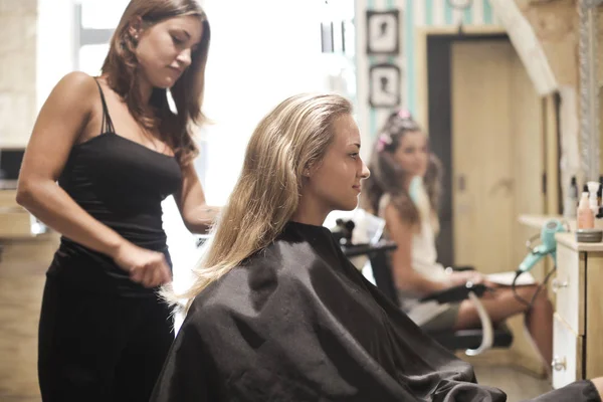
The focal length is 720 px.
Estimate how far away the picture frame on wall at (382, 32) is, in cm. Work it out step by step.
Edge pixels: (382, 11), (382, 54)
Real size ≈ 23.9 cm
Size in the image = 54 - 11 = 43 px
Distance from the camera = focal length · real size / size in the image = 720 · 23.9 / 43 = 400.2 cm
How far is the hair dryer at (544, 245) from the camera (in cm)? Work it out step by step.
Edge pixels: (555, 219), (523, 272)
Real size ≈ 24.8 cm
Size in the image = √((555 - 523)² + (272 - 219)²) = 62 px
Distance from the camera = focal length · real size / size in the image = 720 · 24.8 / 62 = 288.0 cm
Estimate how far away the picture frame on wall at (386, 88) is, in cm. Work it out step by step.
Edge pixels: (384, 63), (384, 108)
Real size ≈ 24.9 cm
Size in the image = 108 - 63 = 45 px
Distance from the camera = focal length · real size / size in the image = 720 · 24.9 / 45 = 398.4 cm
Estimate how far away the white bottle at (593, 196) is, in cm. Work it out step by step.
Edge pixels: (595, 181), (594, 216)
Real size ≈ 11.3 cm
Size in the image = √((595 - 594)² + (216 - 181)²) = 35 px
Distance from the camera = focal length · real size / size in the image = 720 · 11.3 / 35 = 232.5 cm
